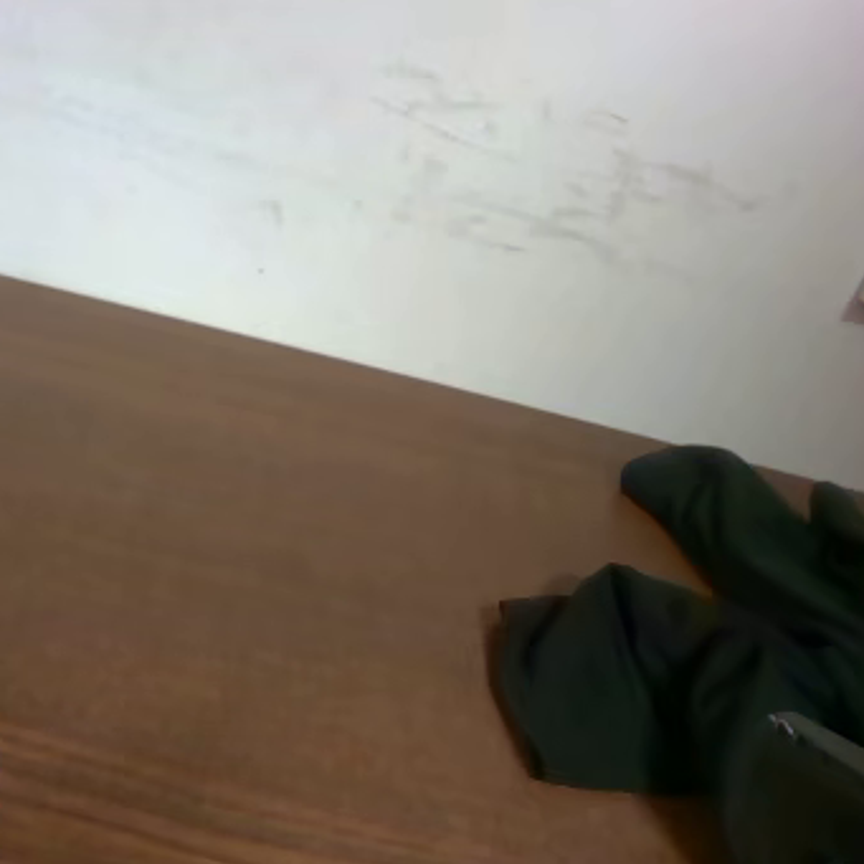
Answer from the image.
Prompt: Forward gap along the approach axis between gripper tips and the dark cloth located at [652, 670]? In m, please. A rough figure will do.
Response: Approx. 0.22 m.

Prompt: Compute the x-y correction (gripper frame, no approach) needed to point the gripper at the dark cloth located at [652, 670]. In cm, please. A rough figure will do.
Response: Right 13 cm; down 16 cm.

